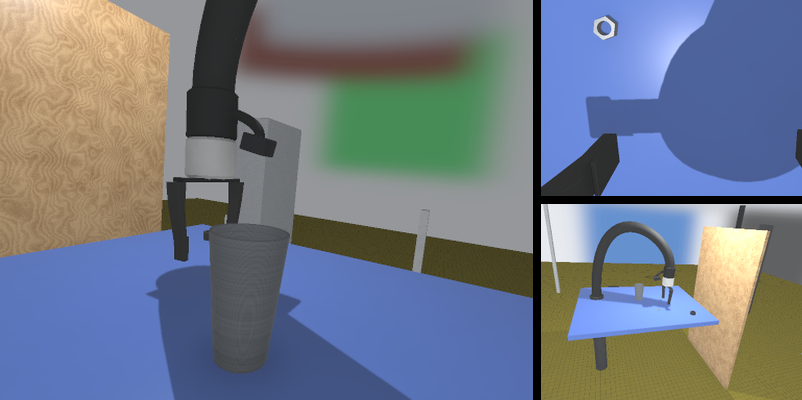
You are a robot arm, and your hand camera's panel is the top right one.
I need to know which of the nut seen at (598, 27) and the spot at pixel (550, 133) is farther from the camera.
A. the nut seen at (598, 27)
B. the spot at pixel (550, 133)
B
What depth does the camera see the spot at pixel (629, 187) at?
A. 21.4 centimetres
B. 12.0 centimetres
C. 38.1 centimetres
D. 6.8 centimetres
A
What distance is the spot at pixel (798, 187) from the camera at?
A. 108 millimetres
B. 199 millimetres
B
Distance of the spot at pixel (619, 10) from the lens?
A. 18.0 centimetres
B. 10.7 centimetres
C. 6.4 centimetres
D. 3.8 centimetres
A
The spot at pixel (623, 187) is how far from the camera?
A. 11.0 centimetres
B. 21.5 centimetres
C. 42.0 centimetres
B
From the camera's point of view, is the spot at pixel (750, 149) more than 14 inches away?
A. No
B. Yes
A
